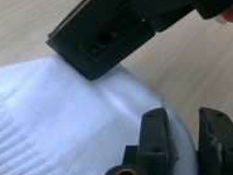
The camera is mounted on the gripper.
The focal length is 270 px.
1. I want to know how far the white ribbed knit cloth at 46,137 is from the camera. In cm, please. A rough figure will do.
Looks like 10 cm.
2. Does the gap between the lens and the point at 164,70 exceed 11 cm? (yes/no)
yes
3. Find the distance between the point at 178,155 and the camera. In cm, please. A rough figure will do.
9 cm or so.
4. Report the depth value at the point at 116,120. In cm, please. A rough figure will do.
It's about 10 cm away.
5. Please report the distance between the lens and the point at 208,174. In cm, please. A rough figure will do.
8 cm, roughly.
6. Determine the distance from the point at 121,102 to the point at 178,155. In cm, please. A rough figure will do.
approx 3 cm
